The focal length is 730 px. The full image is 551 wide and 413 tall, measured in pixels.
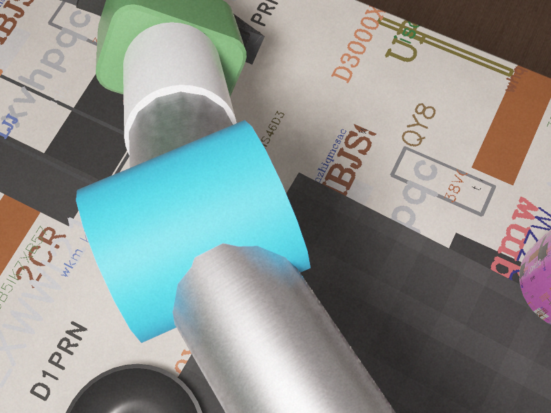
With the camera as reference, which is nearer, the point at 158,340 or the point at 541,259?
the point at 541,259

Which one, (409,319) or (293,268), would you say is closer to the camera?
(293,268)

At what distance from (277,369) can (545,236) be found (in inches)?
13.15

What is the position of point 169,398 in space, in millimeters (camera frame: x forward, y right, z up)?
(526, -77, -139)

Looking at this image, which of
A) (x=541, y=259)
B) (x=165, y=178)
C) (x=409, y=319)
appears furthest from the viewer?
(x=409, y=319)

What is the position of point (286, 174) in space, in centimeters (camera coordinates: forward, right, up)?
(59.0, 0.9, 2.6)

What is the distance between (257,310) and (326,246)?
0.326 metres

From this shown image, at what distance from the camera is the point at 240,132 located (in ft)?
0.891

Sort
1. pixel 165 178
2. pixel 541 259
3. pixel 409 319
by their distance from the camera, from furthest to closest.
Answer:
pixel 409 319 → pixel 541 259 → pixel 165 178

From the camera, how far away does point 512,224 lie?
56.9 centimetres

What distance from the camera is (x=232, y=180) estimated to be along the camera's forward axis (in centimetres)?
25.9

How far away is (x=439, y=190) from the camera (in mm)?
581

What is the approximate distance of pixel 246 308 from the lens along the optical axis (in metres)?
0.246

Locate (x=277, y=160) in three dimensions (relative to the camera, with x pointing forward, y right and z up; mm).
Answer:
(594, 2, 37)

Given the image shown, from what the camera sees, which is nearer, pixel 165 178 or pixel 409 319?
pixel 165 178

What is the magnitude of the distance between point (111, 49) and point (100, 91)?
9.33 inches

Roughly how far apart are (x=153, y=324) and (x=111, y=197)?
49 millimetres

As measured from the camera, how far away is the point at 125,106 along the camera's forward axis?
1.154 feet

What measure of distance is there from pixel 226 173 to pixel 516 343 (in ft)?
1.177

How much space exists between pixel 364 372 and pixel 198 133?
119 mm

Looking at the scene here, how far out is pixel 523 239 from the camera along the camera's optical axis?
1.854 ft

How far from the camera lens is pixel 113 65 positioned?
1.308 feet

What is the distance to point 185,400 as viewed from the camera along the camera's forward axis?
51.8cm
